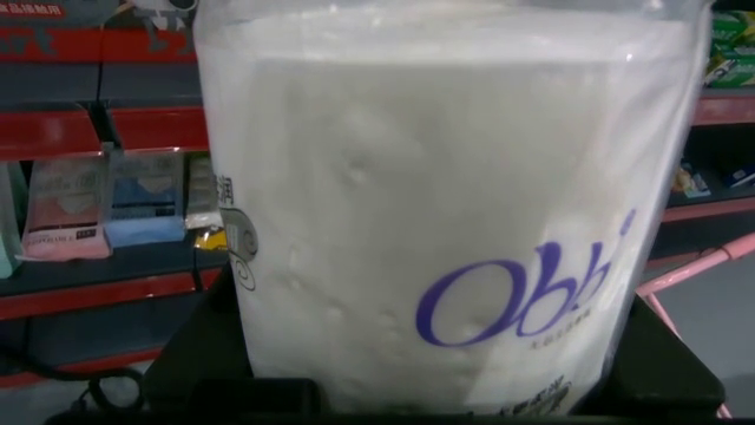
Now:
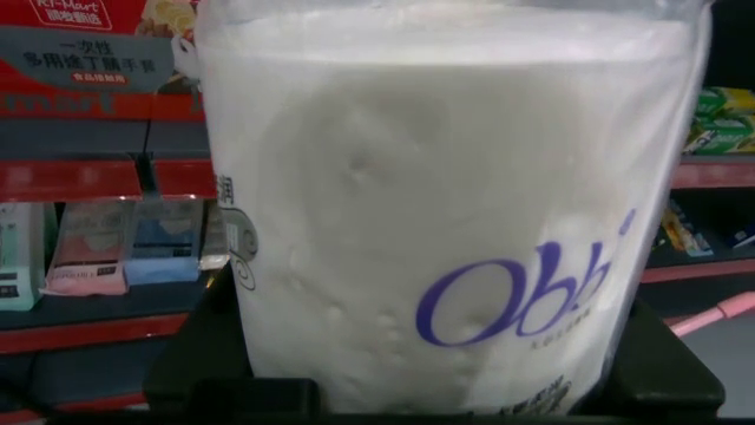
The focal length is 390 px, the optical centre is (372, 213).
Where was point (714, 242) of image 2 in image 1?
[711, 182]
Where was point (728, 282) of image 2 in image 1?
[719, 221]
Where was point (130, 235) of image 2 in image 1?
[107, 195]
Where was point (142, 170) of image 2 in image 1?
[98, 121]
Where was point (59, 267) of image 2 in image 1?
[34, 232]
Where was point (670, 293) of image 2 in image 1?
[663, 234]
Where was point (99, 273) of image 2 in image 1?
[79, 236]
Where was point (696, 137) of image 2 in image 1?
[714, 68]
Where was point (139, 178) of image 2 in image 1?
[97, 131]
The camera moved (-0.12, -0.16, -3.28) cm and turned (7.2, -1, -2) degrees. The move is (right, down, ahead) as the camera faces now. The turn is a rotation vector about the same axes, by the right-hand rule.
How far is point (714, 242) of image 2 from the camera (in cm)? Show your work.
In image 1: (711, 182)
Lens distortion: small
Corrected for the turn = (711, 182) rotated by (-7.2, 1, 2) degrees = (723, 243)
Shift in x = 723 - 714 = 9 px, too small to triangulate
Depth by eye ≈ 104.0 cm
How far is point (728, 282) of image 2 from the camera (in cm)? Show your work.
In image 1: (719, 221)
Lens distortion: small
Corrected for the turn = (719, 221) rotated by (-7.2, 1, 2) degrees = (735, 284)
Shift in x = 735 - 728 = 7 px, too small to triangulate
Depth by eye ≈ 140.2 cm
